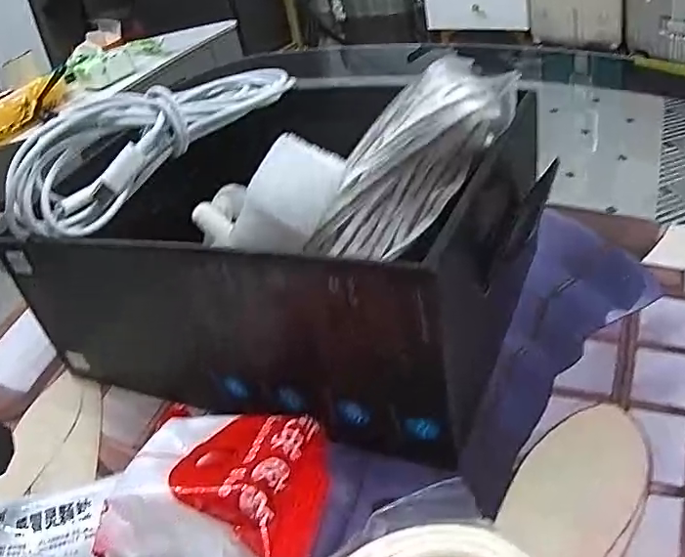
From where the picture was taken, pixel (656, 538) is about 0.136 metres away.
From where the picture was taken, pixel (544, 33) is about 1.770 metres away.
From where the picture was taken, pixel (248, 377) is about 0.184 metres away.
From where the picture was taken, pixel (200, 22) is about 2.238 metres away.
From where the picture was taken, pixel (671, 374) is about 0.181 metres away.
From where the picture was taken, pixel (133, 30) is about 2.433 metres away.
